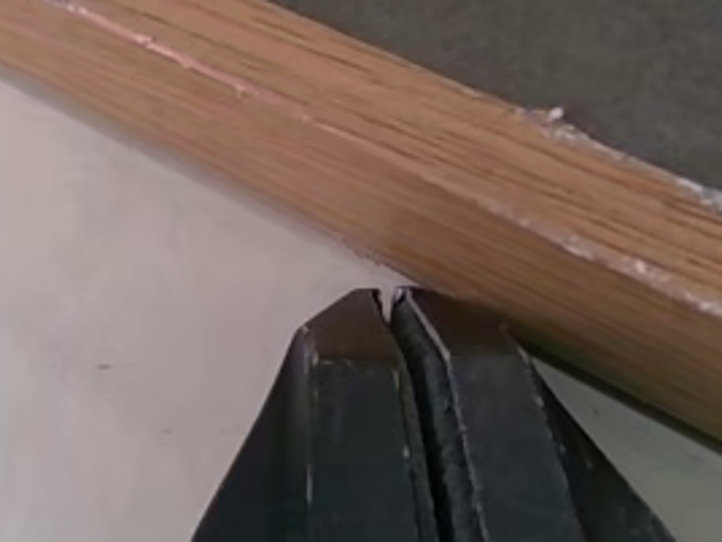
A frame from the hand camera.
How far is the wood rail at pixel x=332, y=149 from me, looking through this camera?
I'd estimate 8.9cm.
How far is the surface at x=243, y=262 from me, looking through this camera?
I'd estimate 10.8cm.
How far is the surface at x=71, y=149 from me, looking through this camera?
I'd estimate 11.6cm.
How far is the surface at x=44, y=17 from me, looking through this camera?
I'd estimate 10.4cm.
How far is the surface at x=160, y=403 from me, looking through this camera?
I'd estimate 10.3cm.
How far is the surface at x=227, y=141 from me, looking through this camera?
I'd estimate 10.1cm.
